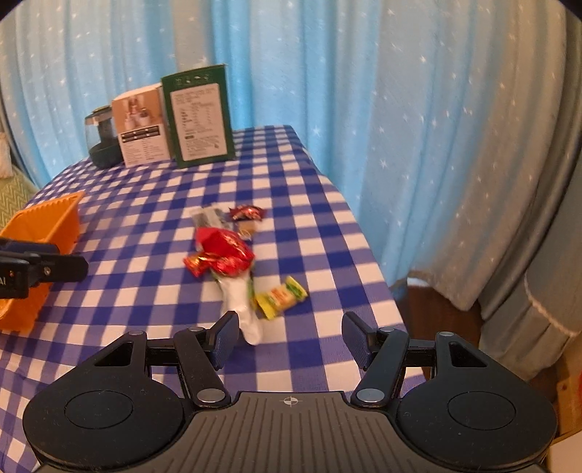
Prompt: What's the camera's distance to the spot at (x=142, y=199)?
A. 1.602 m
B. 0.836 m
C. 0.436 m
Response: C. 0.436 m

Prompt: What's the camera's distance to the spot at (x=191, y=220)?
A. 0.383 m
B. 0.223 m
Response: A. 0.383 m

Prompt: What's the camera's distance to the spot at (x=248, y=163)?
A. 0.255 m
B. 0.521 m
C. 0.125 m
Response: B. 0.521 m

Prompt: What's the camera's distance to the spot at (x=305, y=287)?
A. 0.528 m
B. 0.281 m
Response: B. 0.281 m

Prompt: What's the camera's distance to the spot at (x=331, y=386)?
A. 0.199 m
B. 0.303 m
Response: A. 0.199 m

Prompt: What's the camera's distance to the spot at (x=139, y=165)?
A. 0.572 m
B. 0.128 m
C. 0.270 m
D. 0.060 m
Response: A. 0.572 m

